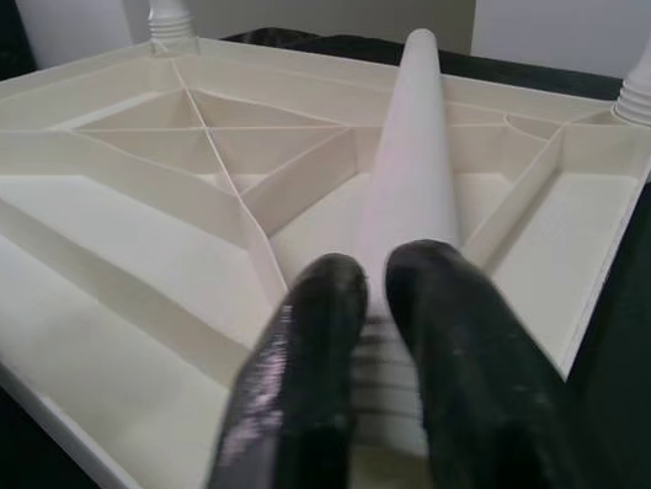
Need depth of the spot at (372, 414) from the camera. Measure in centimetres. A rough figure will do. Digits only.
9
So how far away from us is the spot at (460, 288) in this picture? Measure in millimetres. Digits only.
76
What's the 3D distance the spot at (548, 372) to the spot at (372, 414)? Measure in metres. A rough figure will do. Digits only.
0.03
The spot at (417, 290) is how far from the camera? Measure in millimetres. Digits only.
83
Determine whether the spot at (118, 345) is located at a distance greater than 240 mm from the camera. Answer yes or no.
No.
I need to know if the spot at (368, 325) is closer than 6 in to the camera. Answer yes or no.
Yes.
